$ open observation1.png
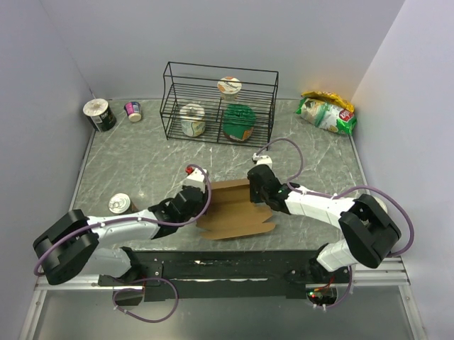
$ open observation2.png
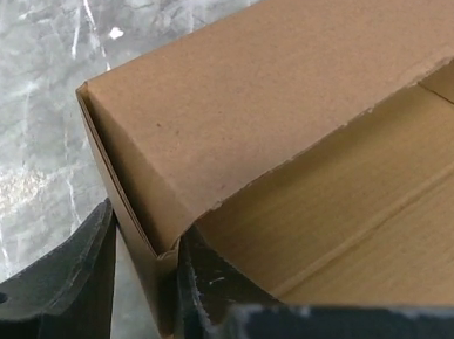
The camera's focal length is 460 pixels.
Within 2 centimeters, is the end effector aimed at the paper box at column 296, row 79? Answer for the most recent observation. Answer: No
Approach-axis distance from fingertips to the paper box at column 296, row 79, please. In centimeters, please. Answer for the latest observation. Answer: Around 1.7 centimeters
